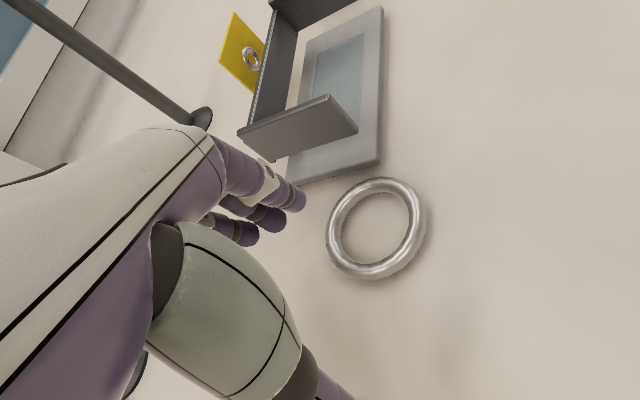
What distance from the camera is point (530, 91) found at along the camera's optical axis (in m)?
0.215

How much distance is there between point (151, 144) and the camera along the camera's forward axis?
0.099 metres

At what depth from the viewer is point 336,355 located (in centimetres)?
21.2

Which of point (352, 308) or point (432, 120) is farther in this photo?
point (432, 120)

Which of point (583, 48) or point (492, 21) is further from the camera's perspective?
point (492, 21)

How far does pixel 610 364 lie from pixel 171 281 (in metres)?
0.162

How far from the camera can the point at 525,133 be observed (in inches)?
8.11

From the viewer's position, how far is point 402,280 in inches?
8.24

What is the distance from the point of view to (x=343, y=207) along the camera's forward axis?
0.801 feet

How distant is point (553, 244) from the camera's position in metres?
0.175

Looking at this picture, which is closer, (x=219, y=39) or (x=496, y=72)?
(x=496, y=72)

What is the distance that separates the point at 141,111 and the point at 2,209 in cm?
53.5

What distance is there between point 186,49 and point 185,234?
535mm

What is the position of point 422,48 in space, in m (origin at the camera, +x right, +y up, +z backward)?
(0.074, 0.109, -0.278)

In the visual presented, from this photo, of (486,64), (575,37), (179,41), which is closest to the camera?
(575,37)

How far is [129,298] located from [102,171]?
3.0 cm

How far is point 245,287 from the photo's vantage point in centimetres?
8.4

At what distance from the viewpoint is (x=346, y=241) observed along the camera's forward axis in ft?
0.793

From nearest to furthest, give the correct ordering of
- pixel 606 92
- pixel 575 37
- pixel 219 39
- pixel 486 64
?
1. pixel 606 92
2. pixel 575 37
3. pixel 486 64
4. pixel 219 39

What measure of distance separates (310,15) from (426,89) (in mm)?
122

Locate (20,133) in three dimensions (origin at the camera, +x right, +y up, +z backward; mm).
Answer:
(-464, 103, -600)

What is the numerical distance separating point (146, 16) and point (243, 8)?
35.8 centimetres

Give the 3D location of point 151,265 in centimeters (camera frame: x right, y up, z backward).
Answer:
(-3.2, -1.2, -7.3)
